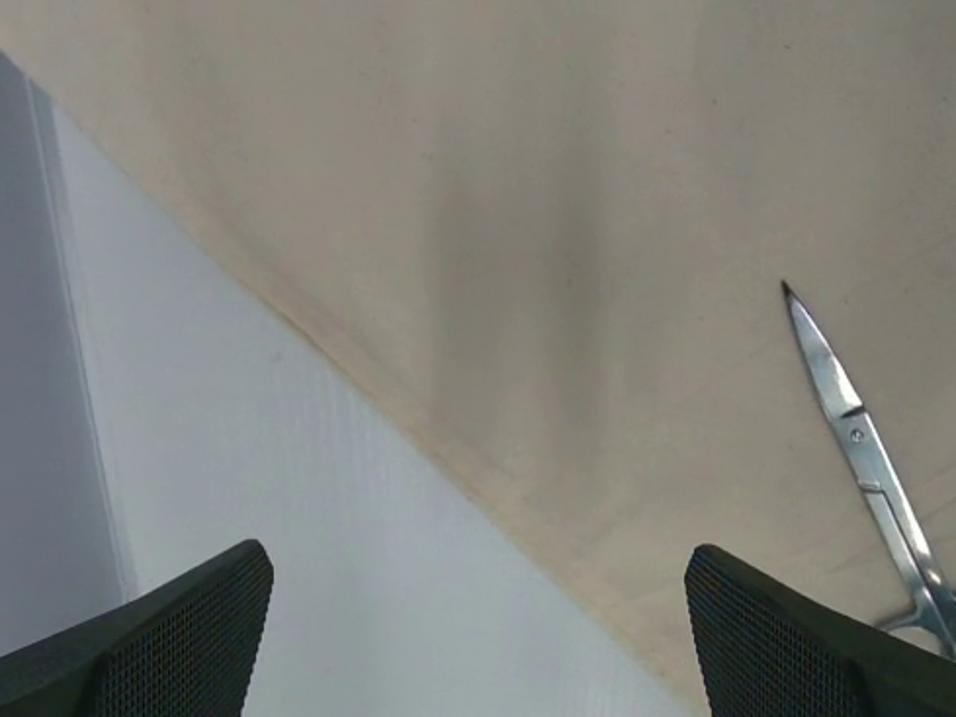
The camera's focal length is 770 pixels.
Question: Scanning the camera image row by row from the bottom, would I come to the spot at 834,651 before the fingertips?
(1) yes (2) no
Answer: 1

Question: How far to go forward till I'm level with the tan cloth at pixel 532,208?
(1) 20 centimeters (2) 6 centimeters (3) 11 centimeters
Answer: 3

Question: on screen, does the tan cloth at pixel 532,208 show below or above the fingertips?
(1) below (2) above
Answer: 2

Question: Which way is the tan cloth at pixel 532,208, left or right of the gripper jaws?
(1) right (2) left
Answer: 1

